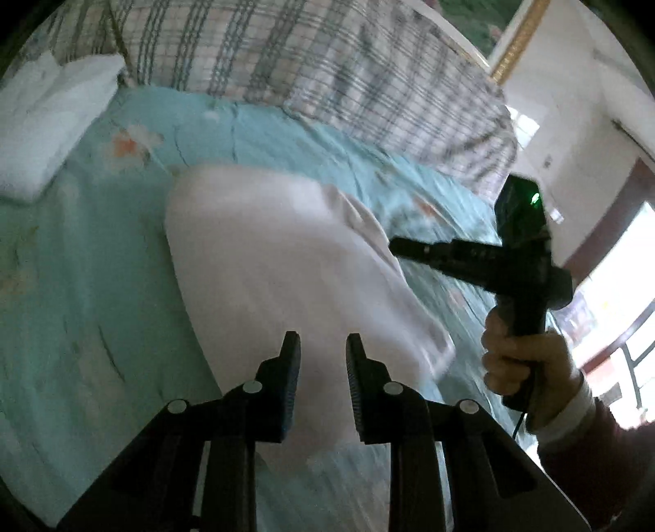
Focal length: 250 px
Determine the distance from the spot at (421, 359) to the spot at (124, 257). Measure in m. Digits only.
=> 0.289
What's the distance from my viewpoint to the spot at (385, 265)? Measure in m. Digits only.
=> 0.270
What's the range from the camera to the spot at (124, 257)? Measure in m. Digits only.
=> 0.178
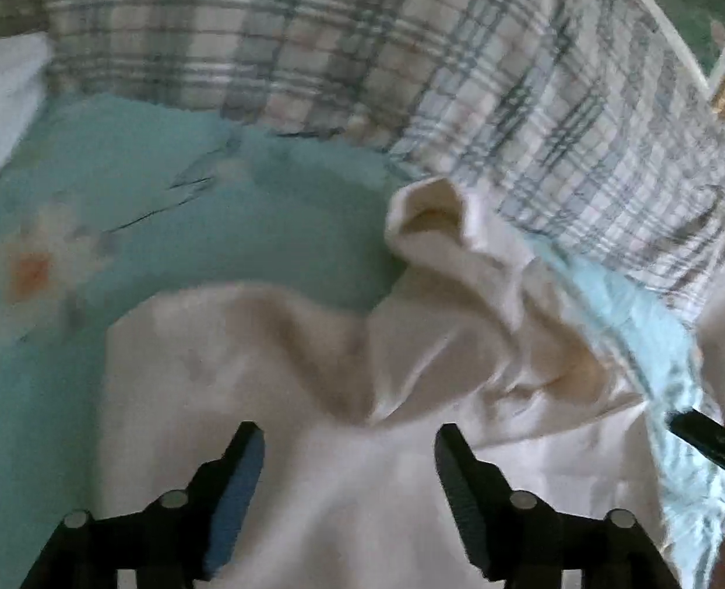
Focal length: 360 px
Determine the distance from the spot at (324, 267) to the spot at (259, 248). Measure in m. Digits only.
=> 0.048
What's the distance from my viewpoint to the spot at (270, 329)? Measure in m. Digits only.
=> 0.194
What's the range from the camera to the spot at (259, 248)? Measure in m. Digits only.
=> 0.241
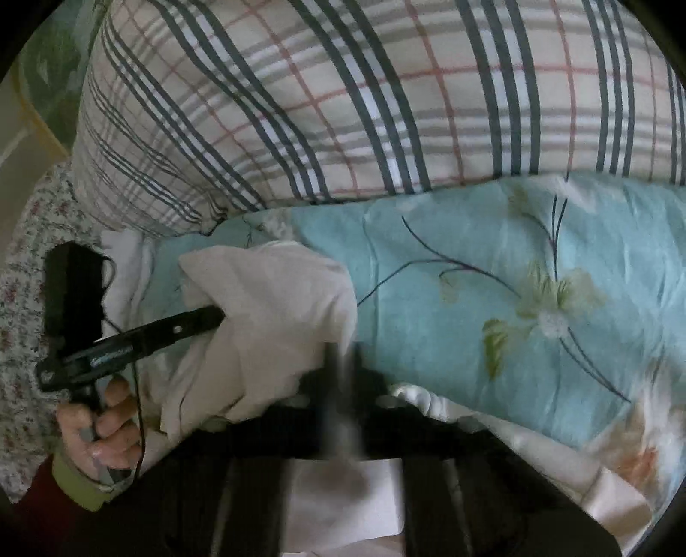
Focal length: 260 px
Determine the distance from the spot at (393, 301) to the spot at (439, 131). Measure in m. Digits only.
=> 0.113
What's the distance from my viewpoint to the spot at (439, 131)? Measure in m. Digits only.
=> 0.134
What's the range from the camera to the spot at (341, 168)? Measure in m. Digits only.
=> 0.184
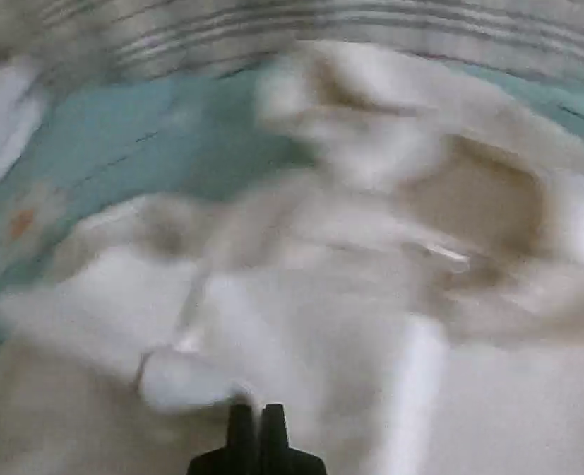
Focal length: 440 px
Determine the distance from the spot at (267, 454) to the spot at (401, 254). Measure in m. Digits only.
=> 0.126
What's the distance from my viewpoint to the spot at (267, 454)? Measure in m. Digits only.
=> 0.097
What's the range from the camera to the spot at (30, 161)? Measure in m. Digits only.
=> 0.402
